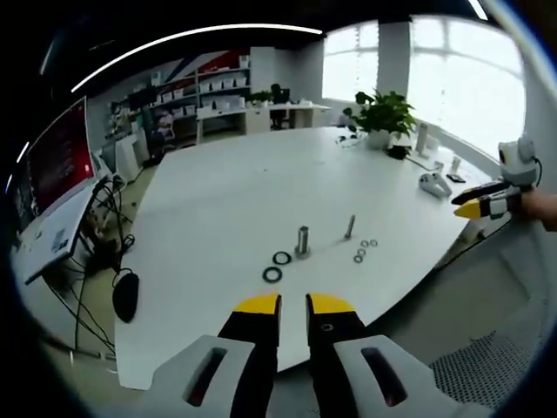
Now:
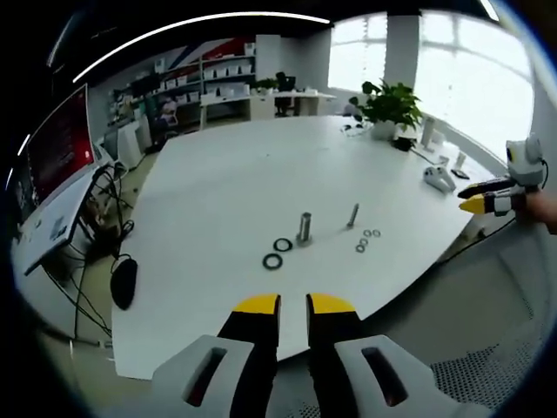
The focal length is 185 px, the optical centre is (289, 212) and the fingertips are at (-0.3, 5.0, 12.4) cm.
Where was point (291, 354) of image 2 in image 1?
[293, 364]
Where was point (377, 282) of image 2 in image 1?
[376, 291]
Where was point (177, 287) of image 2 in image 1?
[179, 301]
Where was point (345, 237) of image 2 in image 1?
[342, 248]
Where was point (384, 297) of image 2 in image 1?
[384, 305]
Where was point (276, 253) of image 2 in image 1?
[276, 267]
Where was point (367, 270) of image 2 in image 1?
[366, 280]
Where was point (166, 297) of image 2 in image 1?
[168, 310]
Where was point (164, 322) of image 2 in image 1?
[166, 335]
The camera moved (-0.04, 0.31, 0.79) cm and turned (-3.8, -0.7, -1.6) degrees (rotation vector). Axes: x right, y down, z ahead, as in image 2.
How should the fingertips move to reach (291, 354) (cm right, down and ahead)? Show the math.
Match in image 1: (293, 364)
Lens distortion: too large to triangulate
Depth ≈ 19.9 cm
Right of the camera ≈ 0.3 cm
Down from the camera ≈ 19.6 cm
Offset = (right, down, depth) − fingertips = (0.3, 19.6, 19.9) − (-0.3, 5.0, 12.4) = (0.6, 14.6, 7.5) cm
Between the fingers? no
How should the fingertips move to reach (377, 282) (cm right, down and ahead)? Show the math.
Match in image 1: (376, 291)
Lens distortion: too large to triangulate
Depth ≈ 28.4 cm
Right of the camera ≈ 15.5 cm
Down from the camera ≈ 12.4 cm
Offset = (right, down, depth) − fingertips = (15.5, 12.4, 28.4) − (-0.3, 5.0, 12.4) = (15.8, 7.4, 16.0) cm
Between the fingers? no
